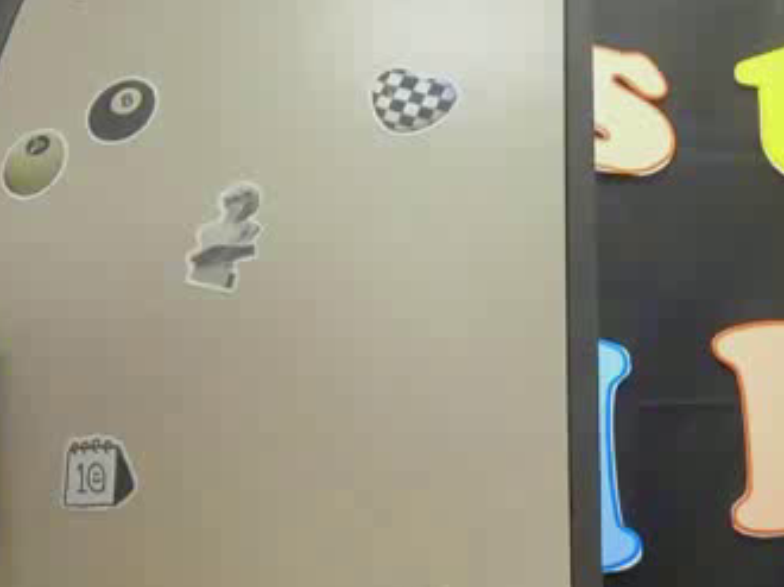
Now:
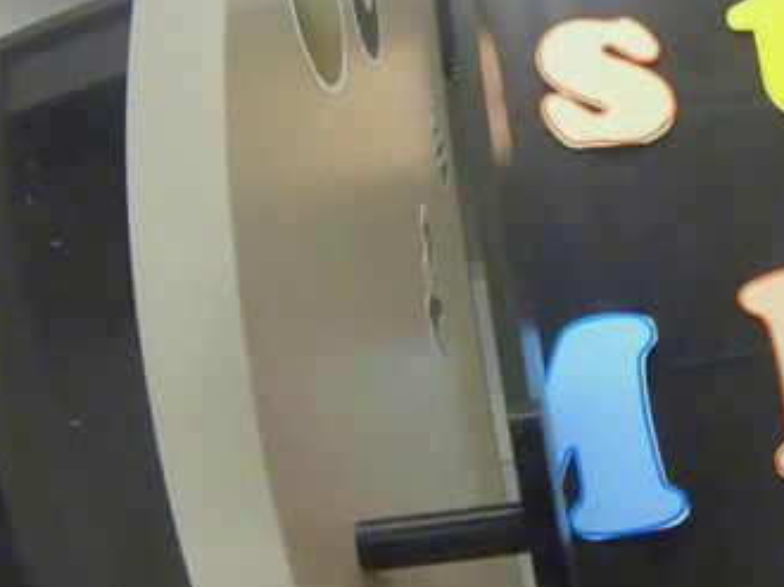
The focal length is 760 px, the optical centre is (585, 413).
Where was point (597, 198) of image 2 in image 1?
hidden
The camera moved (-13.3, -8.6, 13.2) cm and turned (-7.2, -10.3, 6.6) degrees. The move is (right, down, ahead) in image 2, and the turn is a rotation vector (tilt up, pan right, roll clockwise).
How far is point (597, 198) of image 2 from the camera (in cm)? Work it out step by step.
Match in image 1: hidden, so can't triangulate
Estimated depth ~ 36.3 cm
